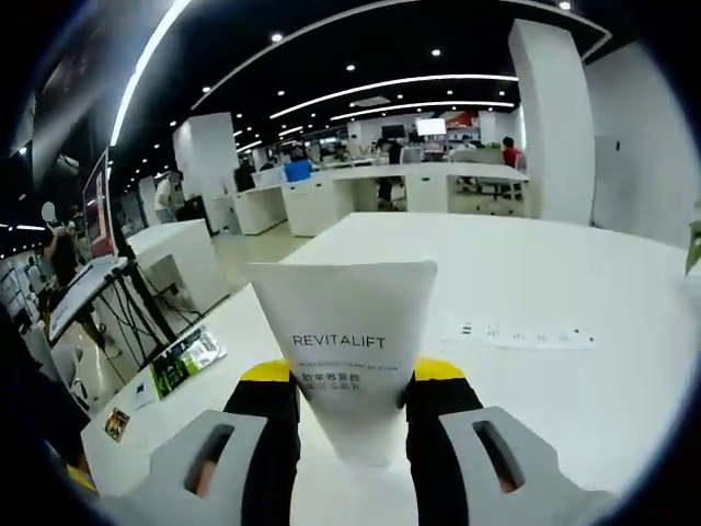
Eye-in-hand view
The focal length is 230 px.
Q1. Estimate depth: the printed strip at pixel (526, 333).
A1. 0.8 feet.

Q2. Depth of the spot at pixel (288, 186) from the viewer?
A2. 8.6 feet.

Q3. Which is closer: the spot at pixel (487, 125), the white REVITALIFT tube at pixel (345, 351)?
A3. The white REVITALIFT tube at pixel (345, 351).

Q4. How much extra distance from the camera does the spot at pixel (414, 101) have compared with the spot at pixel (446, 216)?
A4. 13.0 feet.

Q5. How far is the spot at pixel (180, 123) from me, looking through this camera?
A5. 10.0 feet.

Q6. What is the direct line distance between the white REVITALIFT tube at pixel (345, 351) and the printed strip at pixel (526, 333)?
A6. 1.1 feet.

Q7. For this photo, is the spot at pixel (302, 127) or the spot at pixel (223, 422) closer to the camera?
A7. The spot at pixel (223, 422).

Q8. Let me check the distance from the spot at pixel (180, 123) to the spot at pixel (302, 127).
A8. 10.3 feet.

